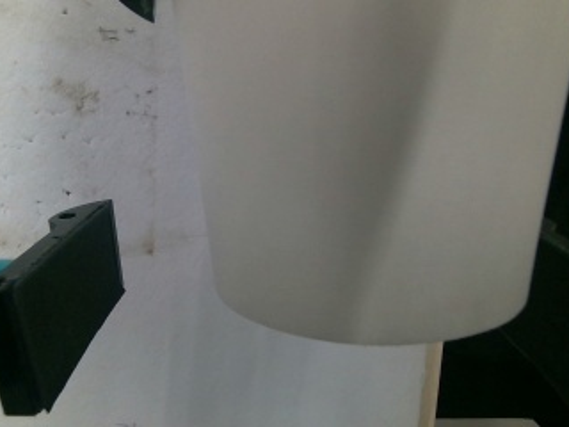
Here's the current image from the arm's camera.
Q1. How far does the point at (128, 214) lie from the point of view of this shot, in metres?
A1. 0.175 m or so.

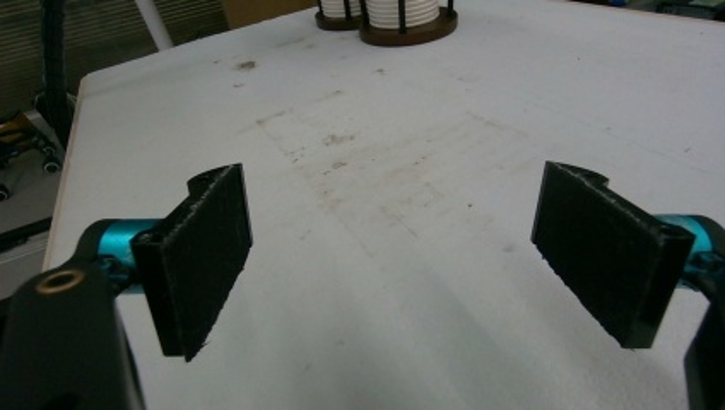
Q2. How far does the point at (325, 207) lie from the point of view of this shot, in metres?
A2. 0.197 m or so.

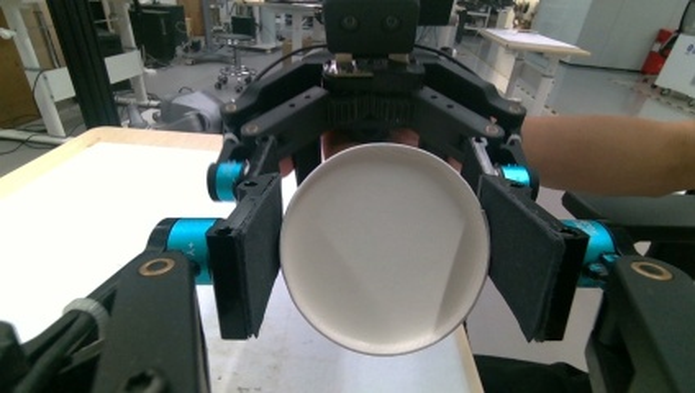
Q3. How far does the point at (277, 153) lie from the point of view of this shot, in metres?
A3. 0.149 m or so.

